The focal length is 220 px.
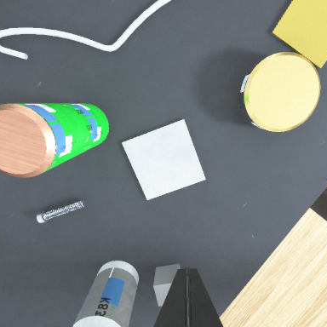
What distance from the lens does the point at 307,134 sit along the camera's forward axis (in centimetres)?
27.6

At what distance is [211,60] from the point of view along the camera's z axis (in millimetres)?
262

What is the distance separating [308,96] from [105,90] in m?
0.236

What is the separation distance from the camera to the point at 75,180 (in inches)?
12.36

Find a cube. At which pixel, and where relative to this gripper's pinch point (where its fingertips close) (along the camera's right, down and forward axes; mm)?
(163, 281), offset (-11, 105, 197)

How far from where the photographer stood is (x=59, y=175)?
0.313 meters

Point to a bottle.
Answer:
(110, 297)

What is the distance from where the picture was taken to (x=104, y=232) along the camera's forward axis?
0.332 m

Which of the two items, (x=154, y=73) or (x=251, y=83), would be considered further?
(x=154, y=73)

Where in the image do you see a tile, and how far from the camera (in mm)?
(164, 159), 294 mm

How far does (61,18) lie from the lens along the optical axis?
264 millimetres

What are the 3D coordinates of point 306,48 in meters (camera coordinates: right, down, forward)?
(0.167, -0.134, 0.248)

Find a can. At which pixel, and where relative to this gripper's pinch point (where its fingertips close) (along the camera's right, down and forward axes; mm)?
(39, 135), offset (-97, -78, 46)

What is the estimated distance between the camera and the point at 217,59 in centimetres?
26.2

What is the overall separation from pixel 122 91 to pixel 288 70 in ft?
0.625

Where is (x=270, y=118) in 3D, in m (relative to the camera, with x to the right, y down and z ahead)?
(0.120, -0.051, 0.241)

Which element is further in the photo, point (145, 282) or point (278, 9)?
point (145, 282)

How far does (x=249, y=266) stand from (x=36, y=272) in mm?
325

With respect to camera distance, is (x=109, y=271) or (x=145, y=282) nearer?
(x=109, y=271)

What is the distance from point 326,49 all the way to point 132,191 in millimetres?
297

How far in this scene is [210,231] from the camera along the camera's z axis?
0.321 meters

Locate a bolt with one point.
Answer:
(59,211)
